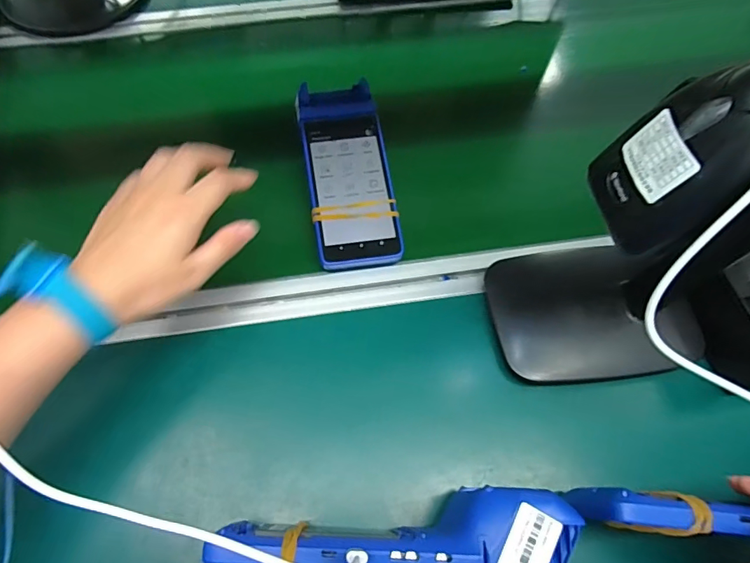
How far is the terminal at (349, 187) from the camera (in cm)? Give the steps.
Edge pixels: (333, 91), (363, 268)
Actual size ~ 18.3 cm
Size in the image = sqrt((363 - 333)**2 + (268 - 91)**2) = 180 px
Focal length ~ 430 px
Depth = focal length * actual size / size in the image = 430 * 18.3 / 180 = 43.7 cm
